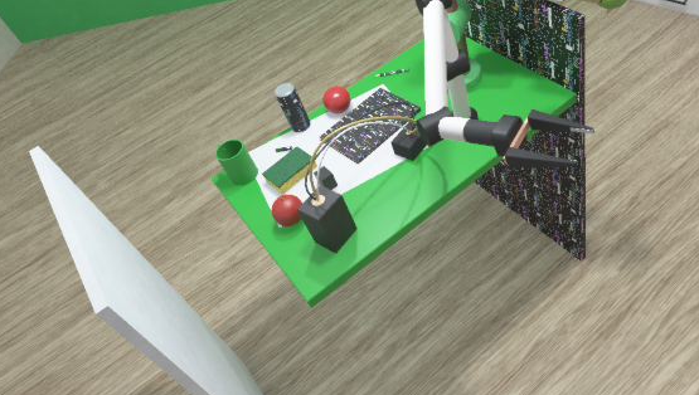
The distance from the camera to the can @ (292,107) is one hundred fifty-one centimetres.
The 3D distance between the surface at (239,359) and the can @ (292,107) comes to ninety-four centimetres.
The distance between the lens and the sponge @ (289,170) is one hundred forty-four centimetres.
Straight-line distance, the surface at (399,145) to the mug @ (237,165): forty centimetres.
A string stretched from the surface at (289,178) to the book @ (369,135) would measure twenty-three centimetres.
